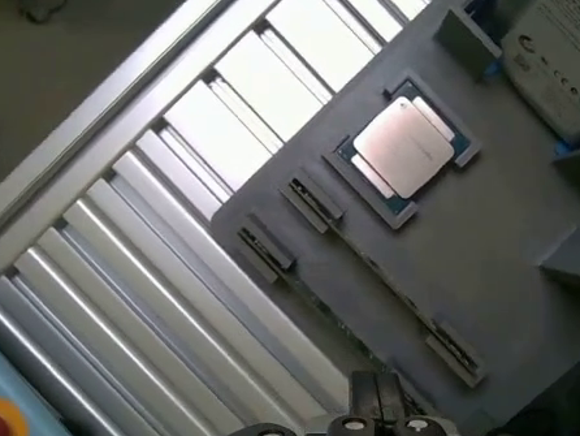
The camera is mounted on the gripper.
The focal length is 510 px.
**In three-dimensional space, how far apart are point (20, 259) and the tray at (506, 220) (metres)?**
Close to 0.277 meters.

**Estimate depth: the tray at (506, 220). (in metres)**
That's 0.271 meters.

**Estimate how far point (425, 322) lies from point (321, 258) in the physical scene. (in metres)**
Roughly 0.066 meters.

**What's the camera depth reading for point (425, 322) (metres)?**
It's roughly 0.269 meters from the lens.

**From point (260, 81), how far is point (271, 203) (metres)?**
The distance is about 0.070 meters.

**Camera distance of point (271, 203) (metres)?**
That's 0.285 meters.

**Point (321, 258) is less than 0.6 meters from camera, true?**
yes

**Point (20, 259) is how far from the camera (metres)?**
0.306 meters.

